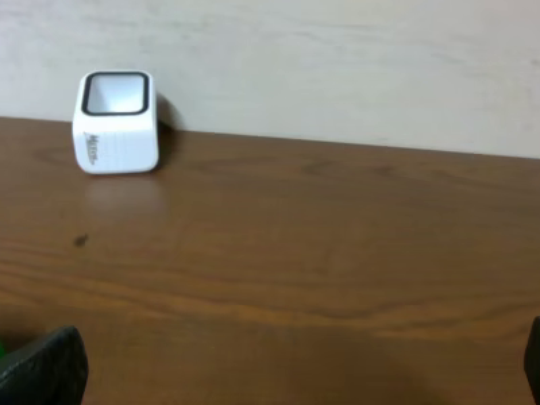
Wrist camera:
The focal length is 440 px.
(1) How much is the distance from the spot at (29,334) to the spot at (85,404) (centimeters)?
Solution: 7.8
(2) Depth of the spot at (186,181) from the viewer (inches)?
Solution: 19.6
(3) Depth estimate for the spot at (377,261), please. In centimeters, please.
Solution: 38.6
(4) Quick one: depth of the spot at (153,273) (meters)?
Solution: 0.365
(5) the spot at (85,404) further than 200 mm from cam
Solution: yes
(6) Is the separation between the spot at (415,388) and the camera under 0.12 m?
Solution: no
